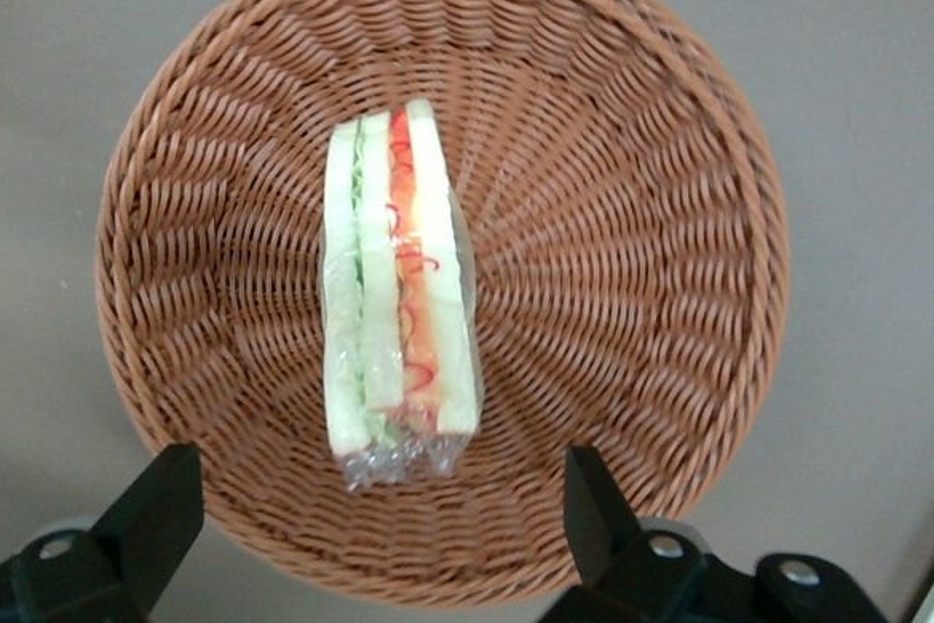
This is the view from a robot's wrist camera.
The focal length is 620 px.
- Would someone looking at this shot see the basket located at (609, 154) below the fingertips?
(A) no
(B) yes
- A
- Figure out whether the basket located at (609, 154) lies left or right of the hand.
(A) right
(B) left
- A
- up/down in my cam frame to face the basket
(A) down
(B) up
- B
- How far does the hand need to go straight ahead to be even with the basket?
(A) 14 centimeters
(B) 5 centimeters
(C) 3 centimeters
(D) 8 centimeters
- A
